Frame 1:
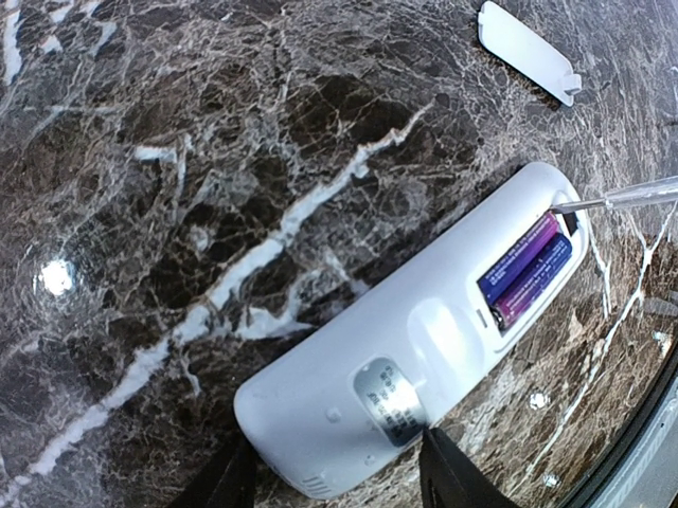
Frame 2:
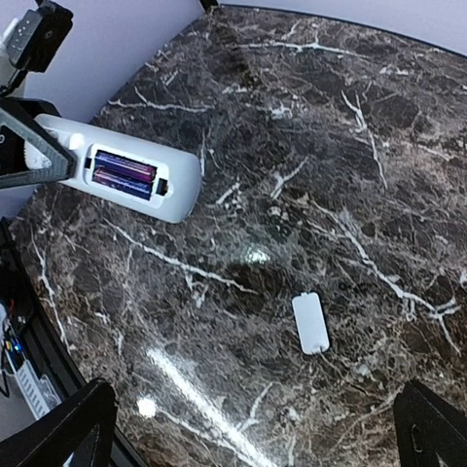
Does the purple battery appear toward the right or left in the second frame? Left.
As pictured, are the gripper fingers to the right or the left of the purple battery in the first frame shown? Left.
